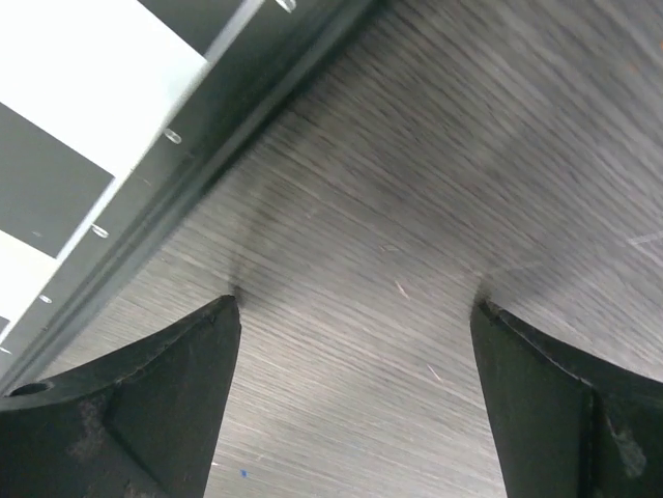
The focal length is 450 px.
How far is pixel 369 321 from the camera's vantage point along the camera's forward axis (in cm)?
15.5

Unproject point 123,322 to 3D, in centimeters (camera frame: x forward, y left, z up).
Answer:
(16.8, 7.5, -2.7)

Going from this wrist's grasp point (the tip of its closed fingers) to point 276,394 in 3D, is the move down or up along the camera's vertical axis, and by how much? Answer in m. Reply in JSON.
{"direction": "down", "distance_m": 0.042}

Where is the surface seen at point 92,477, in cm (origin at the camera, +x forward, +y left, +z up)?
(7.2, 3.7, -3.6)

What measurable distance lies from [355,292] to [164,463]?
0.073m

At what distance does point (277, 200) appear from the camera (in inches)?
4.93

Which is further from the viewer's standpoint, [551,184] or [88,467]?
[551,184]

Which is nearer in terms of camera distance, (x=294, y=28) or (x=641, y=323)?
(x=294, y=28)

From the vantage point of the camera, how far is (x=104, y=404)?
7.5 centimetres

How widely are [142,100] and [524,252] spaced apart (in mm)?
105

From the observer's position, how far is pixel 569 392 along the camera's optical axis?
0.077 metres

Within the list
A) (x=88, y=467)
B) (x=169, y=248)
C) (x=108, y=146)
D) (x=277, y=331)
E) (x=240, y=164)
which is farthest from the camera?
(x=277, y=331)

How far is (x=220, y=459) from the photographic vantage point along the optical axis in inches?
9.39

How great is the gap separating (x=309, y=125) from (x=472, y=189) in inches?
1.79

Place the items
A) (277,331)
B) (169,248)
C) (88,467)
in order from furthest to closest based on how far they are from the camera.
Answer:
(277,331) > (169,248) > (88,467)

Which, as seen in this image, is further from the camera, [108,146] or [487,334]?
[487,334]

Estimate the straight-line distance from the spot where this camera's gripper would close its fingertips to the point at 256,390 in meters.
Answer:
0.069

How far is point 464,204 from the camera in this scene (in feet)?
0.393

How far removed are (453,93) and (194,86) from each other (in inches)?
2.18

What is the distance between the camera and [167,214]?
4.34 inches

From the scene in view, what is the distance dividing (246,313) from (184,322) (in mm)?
38

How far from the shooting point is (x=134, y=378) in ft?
0.281

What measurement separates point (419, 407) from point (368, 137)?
0.127 metres

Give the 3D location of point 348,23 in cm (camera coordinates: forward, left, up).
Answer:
(9.1, -0.4, 4.6)

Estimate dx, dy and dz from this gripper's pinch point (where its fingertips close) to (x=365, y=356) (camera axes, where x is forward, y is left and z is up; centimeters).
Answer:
(1.9, -0.5, -2.1)

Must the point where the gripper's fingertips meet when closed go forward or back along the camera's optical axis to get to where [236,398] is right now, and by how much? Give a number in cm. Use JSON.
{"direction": "forward", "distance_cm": 4.8}

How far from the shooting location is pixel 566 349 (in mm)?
95
